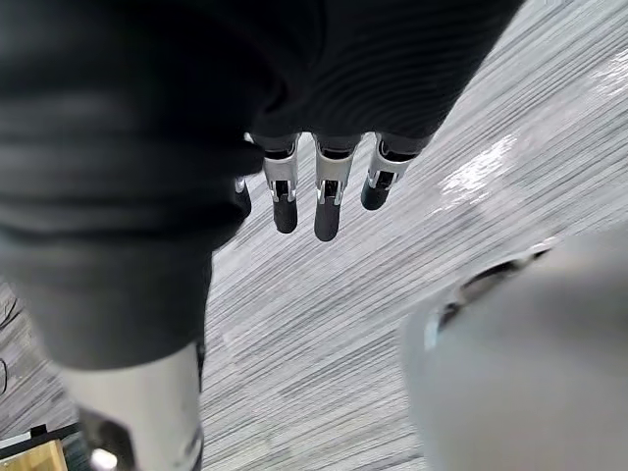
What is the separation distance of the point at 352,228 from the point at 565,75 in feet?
1.348

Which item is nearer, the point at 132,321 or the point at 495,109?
the point at 132,321

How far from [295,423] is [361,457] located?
0.148 metres

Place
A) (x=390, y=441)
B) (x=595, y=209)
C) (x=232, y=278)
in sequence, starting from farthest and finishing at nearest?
1. (x=232, y=278)
2. (x=390, y=441)
3. (x=595, y=209)

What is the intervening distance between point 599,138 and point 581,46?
0.152 m

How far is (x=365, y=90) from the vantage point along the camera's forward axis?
6.1cm

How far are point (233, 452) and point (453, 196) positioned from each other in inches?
29.47

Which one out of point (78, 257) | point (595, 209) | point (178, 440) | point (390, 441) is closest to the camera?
point (78, 257)

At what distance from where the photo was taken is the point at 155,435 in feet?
0.210

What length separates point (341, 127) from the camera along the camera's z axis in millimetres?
72

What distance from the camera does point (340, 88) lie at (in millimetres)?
60

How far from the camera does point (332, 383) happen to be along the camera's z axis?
0.598 metres

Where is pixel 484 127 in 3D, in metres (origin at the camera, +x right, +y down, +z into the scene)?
(0.301, -0.199, 0.500)

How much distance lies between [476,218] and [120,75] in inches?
21.67

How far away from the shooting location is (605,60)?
43.1 centimetres

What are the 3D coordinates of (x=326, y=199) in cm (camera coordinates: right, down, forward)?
(1.1, -2.4, 15.6)

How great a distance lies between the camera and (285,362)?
2.153 feet

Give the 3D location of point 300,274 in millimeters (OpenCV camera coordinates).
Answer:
(-11, 64, 653)

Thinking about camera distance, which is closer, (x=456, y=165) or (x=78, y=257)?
(x=78, y=257)

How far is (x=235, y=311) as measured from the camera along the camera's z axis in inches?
29.04

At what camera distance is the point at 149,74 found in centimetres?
3.8

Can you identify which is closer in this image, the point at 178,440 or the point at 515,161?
the point at 178,440
